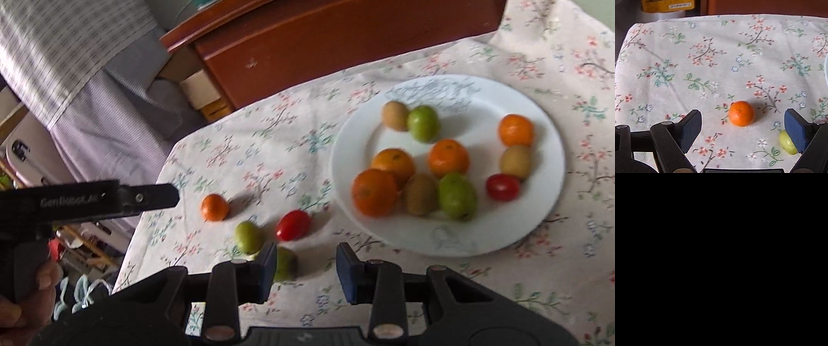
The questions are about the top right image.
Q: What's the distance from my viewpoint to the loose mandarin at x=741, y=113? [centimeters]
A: It's roughly 22.5 centimeters from the lens.
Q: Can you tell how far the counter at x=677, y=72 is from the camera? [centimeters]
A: I'd estimate 27.9 centimeters.
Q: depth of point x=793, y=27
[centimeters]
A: It's about 33.7 centimeters away.
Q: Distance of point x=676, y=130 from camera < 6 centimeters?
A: no
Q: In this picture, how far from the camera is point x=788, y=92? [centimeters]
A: Roughly 27.0 centimeters.
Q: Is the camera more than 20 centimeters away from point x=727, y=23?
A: yes
